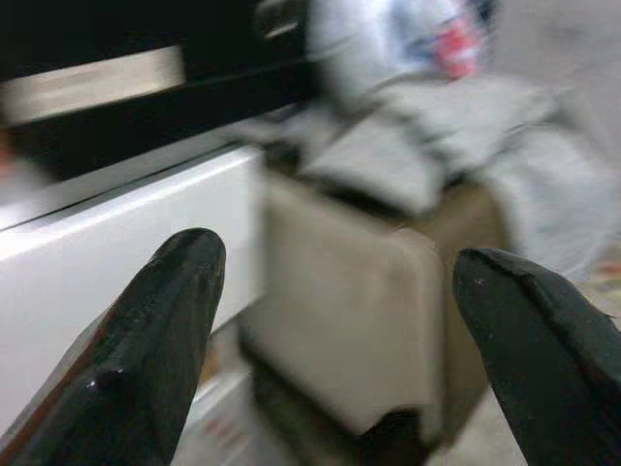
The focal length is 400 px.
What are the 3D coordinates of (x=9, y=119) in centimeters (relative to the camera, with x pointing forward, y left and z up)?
(17.7, 13.7, 5.1)

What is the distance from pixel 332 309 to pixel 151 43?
0.22 m

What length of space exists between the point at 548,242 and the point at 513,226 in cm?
4.8

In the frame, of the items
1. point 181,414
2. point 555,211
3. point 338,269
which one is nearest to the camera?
point 181,414

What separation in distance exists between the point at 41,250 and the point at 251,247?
16.4 cm

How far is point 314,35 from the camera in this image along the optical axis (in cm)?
30.9

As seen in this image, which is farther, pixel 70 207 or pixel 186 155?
pixel 186 155

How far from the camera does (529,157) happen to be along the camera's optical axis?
34.7cm

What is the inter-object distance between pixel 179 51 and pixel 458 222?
0.22 m

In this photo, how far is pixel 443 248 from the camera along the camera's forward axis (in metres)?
0.28

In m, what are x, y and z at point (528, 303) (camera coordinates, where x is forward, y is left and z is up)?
(0.071, -0.039, -0.013)

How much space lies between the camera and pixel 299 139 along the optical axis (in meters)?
0.29

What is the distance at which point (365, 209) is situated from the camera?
263mm

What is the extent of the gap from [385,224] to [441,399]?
6.48 inches

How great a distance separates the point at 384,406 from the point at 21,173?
30.4 centimetres

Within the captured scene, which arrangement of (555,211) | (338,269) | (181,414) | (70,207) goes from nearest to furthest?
(181,414) → (70,207) → (338,269) → (555,211)

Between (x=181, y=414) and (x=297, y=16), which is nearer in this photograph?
(x=181, y=414)

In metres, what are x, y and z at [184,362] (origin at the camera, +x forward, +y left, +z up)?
(0.074, 0.024, -0.024)

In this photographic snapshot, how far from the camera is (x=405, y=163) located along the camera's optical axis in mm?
265

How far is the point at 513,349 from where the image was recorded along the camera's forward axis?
75 mm

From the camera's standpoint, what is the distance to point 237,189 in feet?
1.04

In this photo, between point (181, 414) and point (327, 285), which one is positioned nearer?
point (181, 414)

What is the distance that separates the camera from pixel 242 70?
0.27 meters
